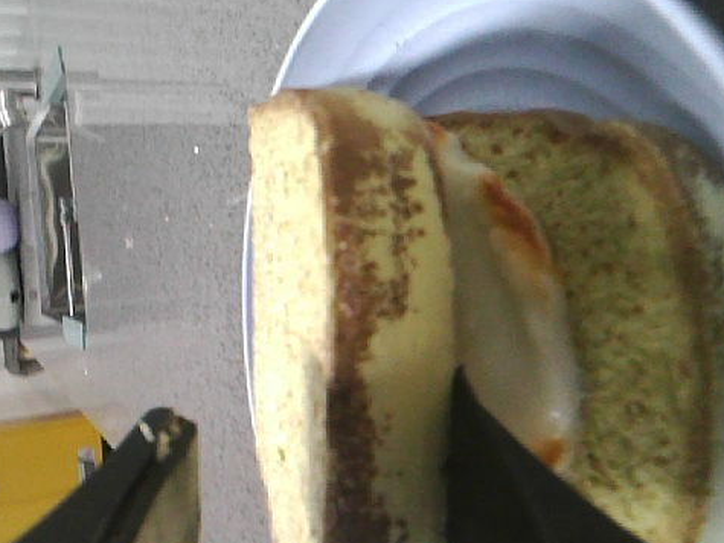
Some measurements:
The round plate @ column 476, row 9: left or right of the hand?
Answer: right
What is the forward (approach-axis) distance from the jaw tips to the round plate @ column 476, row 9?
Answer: about 9.4 centimeters
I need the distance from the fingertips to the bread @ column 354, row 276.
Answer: about 3.3 centimeters
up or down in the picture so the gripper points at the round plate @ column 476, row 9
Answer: up
